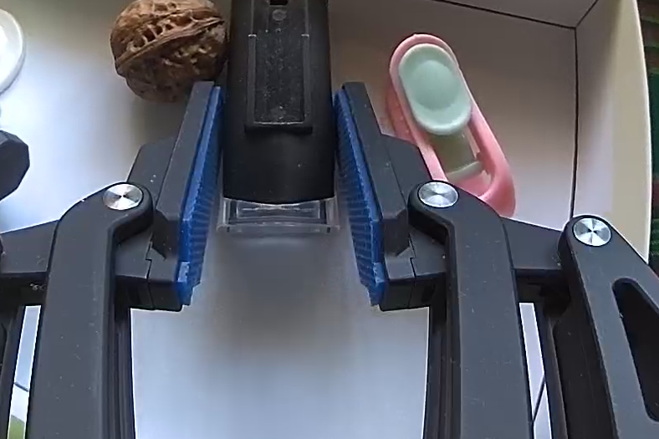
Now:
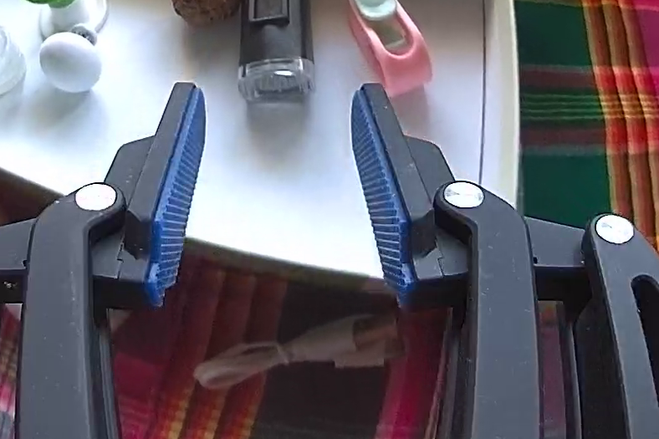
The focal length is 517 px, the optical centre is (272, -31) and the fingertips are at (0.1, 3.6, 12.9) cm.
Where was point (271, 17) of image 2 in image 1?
[284, 123]
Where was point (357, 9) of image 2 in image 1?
[408, 105]
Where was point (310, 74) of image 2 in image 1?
[333, 217]
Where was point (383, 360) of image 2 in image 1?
out of view
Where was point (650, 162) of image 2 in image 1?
out of view
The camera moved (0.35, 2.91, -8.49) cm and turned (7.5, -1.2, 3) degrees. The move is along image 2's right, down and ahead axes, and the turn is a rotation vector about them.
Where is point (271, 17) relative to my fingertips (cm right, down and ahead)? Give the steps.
Same point in image 1: (284, 123)
Lens distortion: small
Corrected for the turn = (284, 123) rotated by (-7.5, 1.2, -3) degrees = (306, 199)
Disparity in y = 199 - 17 = 182 px
Pixels from centre = 199 - (-31) = 230 px
Depth = (focal length · move down - pixels from centre · move ahead) / disparity = (517 · 2.91 - 230 · (-8.49)) / 182 = (1504.47 - (-1952.7)) / 182 = 3457.17 / 182 = 19.0 cm
Right of the camera = (x - centre x) · depth / focal length = (271 - 272) · 19.0 / 517 = 0.0 cm
Down from the camera = (y - centre y) · depth / focal length = (17 - (-31)) · 19.0 / 517 = 1.8 cm
Offset = (right, down, depth) - fingertips = (0.0, 1.8, 19.0) - (0.1, 3.6, 12.9) = (-0.1, -1.8, 6.1) cm
Between the fingers? no
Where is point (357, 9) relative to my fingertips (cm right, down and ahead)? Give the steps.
Same point in image 1: (408, 105)
Lens distortion: small
Corrected for the turn = (408, 105) rotated by (-7.5, 1.2, -3) degrees = (435, 173)
Disparity in y = 173 - 9 = 164 px
Pixels from centre = 173 - (-31) = 204 px
Depth = (focal length · move down - pixels from centre · move ahead) / disparity = (517 · 2.91 - 204 · (-8.49)) / 164 = (1504.47 - (-1731.96)) / 164 = 3236.43 / 164 = 19.7 cm
Right of the camera = (x - centre x) · depth / focal length = (357 - 272) · 19.7 / 517 = 3.2 cm
Down from the camera = (y - centre y) · depth / focal length = (9 - (-31)) · 19.7 / 517 = 1.5 cm
Offset = (right, down, depth) - fingertips = (3.2, 1.5, 19.7) - (0.1, 3.6, 12.9) = (3.1, -2.1, 6.8) cm
Between the fingers? no
